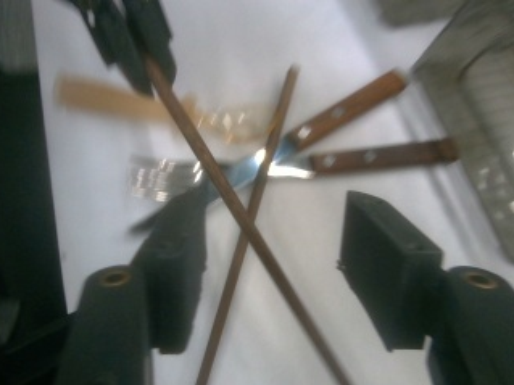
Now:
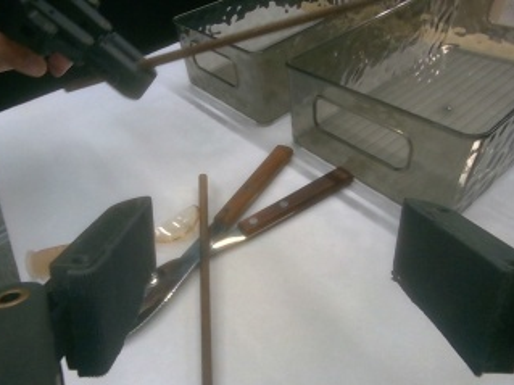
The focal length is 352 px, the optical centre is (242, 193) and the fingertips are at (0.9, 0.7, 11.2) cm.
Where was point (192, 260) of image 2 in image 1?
[248, 173]
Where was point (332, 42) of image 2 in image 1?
out of view
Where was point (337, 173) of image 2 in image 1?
[443, 146]
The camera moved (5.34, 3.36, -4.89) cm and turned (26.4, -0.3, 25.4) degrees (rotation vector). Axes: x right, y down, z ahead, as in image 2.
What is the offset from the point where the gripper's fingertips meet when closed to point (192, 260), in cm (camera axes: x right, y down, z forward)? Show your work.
In image 1: (248, 173)
Lens distortion: small
With the camera's turn undone = (248, 173) rotated by (-26.4, 0.3, -25.4) degrees = (278, 336)
Parallax in x = 278 − 192 = 86 px
Pixels from centre = 278 − 242 = 36 px
Depth = (focal length × move right − pixels from centre × move ahead) ÷ parallax = (352 × 5.34 − 36 × (-4.89)) ÷ 86 = (1879.68 − (-176.04)) ÷ 86 = 2055.72 ÷ 86 = 23.9 cm
Right of the camera = (x − centre x) × depth ÷ focal length = (192 − 242) × 23.9 ÷ 352 = -3.4 cm
Down from the camera = (y − centre y) × depth ÷ focal length = (260 − 193) × 23.9 ÷ 352 = 4.5 cm
From the fingertips = (right, down, depth) − fingertips = (-3.4, 4.5, 23.9) − (0.9, 0.7, 11.2) = (-4.3, 3.8, 12.7) cm
Would the fingertips close on that exact spot? no
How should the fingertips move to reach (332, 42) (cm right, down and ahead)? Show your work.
In image 1: out of view, so can't triangulate
Estimated depth ≈ 29.5 cm
Right of the camera = (x − centre x) × depth ÷ focal length = (332 − 242) × 29.5 ÷ 352 = 7.5 cm
Down from the camera = (y − centre y) × depth ÷ focal length = (42 − 193) × 29.5 ÷ 352 = -12.7 cm
From the fingertips = (right, down, depth) − fingertips = (7.5, -12.7, 29.5) − (0.9, 0.7, 11.2) = (6.6, -13.4, 18.3) cm
Would the fingertips close on that exact spot? no
